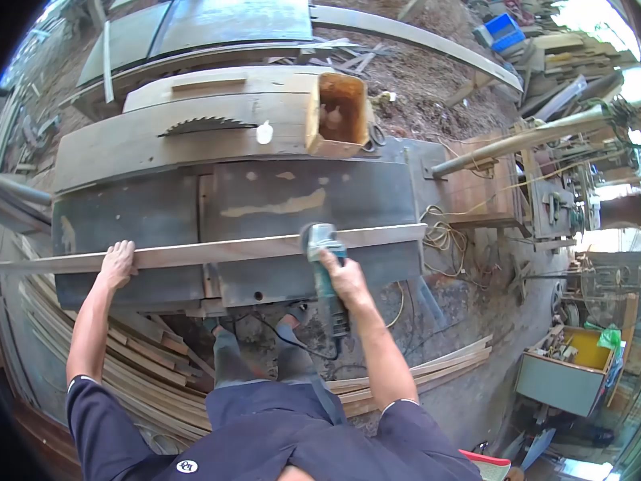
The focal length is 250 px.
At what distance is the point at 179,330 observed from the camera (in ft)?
4.195

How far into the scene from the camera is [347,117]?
23.16 inches

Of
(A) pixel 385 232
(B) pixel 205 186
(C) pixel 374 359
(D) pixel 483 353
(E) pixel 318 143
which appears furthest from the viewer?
(D) pixel 483 353

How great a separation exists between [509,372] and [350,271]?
115.61 inches

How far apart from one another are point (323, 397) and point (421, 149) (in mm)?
1802

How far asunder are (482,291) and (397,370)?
1903 mm

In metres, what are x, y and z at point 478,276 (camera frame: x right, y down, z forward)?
(1.324, 0.313, 1.757)

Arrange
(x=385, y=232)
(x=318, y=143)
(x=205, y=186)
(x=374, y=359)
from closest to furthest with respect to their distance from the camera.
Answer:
(x=374, y=359), (x=318, y=143), (x=205, y=186), (x=385, y=232)

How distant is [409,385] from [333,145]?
517 mm

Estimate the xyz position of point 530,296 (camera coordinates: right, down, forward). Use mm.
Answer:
(2455, 682, 2061)

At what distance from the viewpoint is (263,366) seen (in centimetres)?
128.3

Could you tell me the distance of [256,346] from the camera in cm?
130.5

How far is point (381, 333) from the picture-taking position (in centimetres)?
43.4

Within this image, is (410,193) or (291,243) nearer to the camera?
(291,243)

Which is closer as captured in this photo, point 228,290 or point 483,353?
point 228,290

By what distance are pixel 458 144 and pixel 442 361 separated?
177.8 cm

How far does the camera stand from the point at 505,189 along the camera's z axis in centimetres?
127.2

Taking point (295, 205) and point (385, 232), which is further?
point (385, 232)

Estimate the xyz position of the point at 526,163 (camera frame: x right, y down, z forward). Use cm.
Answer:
(136.1, -52.4, 115.0)

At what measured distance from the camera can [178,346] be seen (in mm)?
1109

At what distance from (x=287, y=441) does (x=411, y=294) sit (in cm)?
151.1

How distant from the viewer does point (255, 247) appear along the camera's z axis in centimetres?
58.1

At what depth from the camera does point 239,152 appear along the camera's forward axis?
554mm
